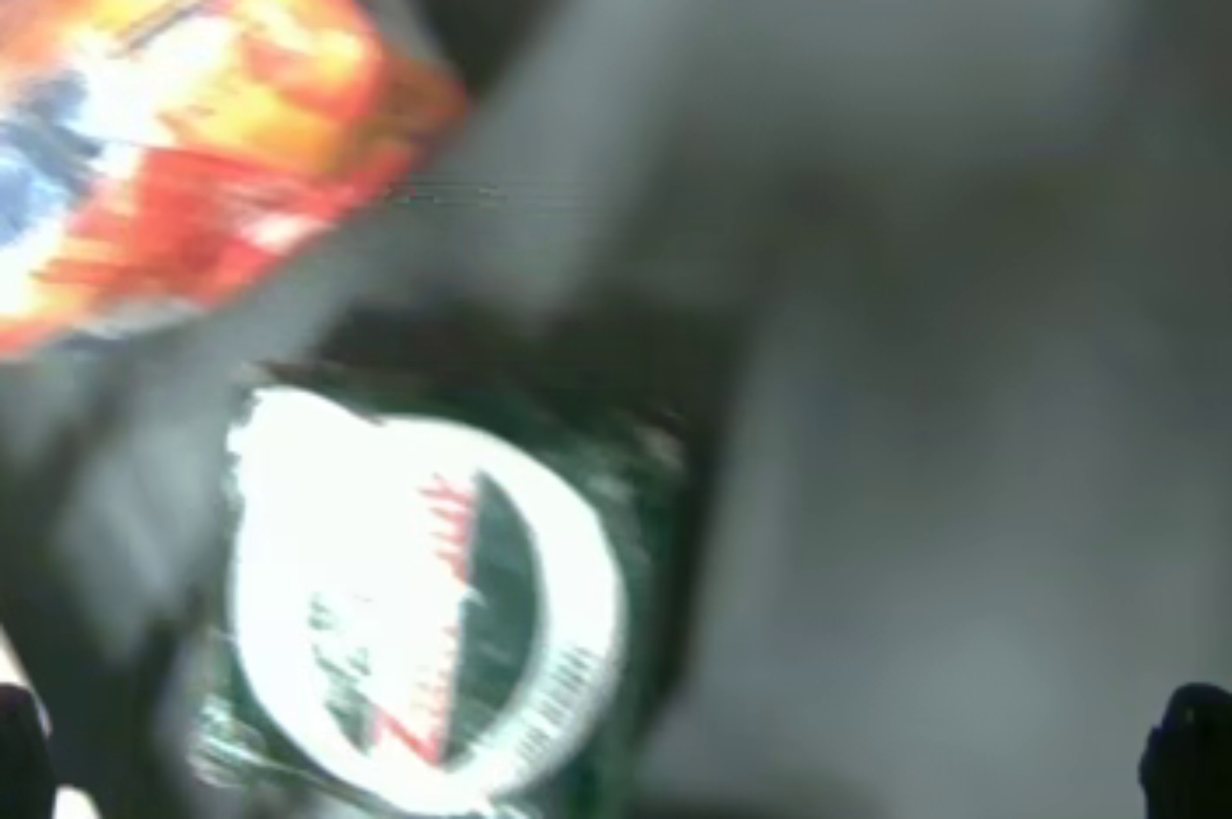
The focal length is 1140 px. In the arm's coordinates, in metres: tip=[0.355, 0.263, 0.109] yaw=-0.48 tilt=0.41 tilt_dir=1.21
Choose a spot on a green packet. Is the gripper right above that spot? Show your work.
Green packet: pixel (449, 512)
Where the gripper would land: (601, 572)
Error right in the image ≈ -0.021 m
Error up in the image ≈ 0.008 m
Image right, in the arm's axes = (cos(yaw), sin(yaw)) = (cos(-0.48), sin(-0.48)) = (0.887, -0.462)
Image up, in the arm's axes = (-sin(yaw), cos(yaw)) = (0.462, 0.887)
Move = error right * image right + error up * image up = -0.021 * (0.887, -0.462) + 0.008 * (0.462, 0.887) = (-0.015, 0.017) m
Target = tip + move = (0.355, 0.263) + (-0.015, 0.017) = (0.340, 0.280) m
Length of the move = sqrt((-0.015)^2 + 0.017^2) = 0.023 m
Lined up (within 0.02 m)? 0.023 >= 0.02, so no
